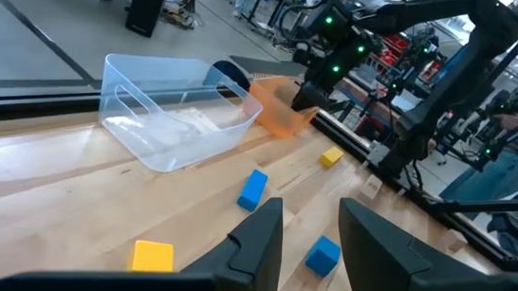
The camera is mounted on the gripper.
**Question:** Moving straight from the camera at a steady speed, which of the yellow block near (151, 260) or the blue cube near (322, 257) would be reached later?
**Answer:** the blue cube

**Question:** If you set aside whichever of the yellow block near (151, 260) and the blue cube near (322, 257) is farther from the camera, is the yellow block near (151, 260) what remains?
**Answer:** yes

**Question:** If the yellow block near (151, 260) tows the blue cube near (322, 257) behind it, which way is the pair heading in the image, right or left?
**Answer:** left

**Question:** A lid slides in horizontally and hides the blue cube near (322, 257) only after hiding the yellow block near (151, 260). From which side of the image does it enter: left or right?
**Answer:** left

